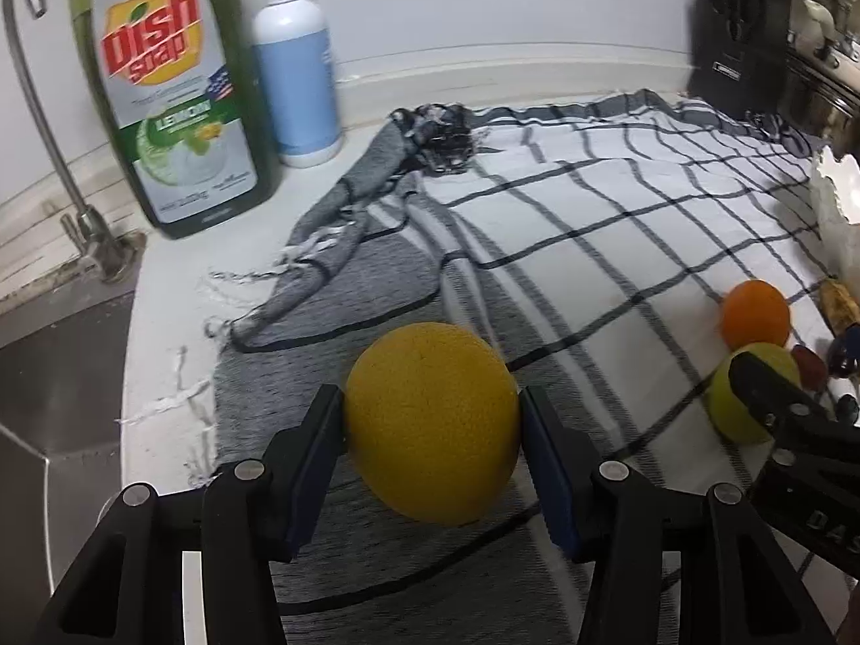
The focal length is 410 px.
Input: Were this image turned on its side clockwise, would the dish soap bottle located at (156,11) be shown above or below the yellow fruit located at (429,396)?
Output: above
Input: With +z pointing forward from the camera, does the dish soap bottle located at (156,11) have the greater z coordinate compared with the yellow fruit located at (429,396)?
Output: yes
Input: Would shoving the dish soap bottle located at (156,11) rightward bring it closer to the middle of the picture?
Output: yes
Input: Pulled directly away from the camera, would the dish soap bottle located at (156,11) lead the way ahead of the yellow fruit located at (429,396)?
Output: yes
